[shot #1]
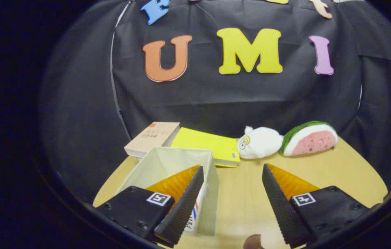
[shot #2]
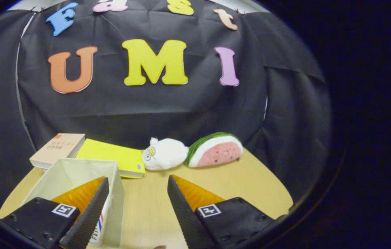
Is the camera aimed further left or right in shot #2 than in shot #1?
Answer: right
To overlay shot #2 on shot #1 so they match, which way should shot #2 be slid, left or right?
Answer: right
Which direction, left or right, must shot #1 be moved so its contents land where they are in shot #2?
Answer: left
